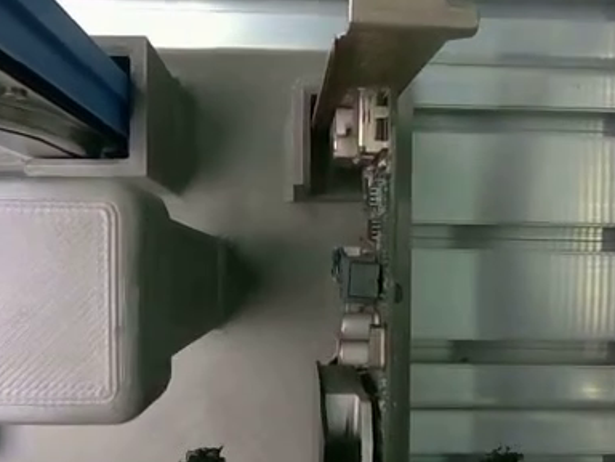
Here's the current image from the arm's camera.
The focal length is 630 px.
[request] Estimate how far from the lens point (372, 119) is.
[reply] 13.4cm
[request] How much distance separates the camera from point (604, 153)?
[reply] 21.6cm
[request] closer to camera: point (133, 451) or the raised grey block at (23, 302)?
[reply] the raised grey block at (23, 302)
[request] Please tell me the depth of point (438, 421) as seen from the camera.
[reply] 21.4cm
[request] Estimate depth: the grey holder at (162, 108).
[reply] 18.9cm
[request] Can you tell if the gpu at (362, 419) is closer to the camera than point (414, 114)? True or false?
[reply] true
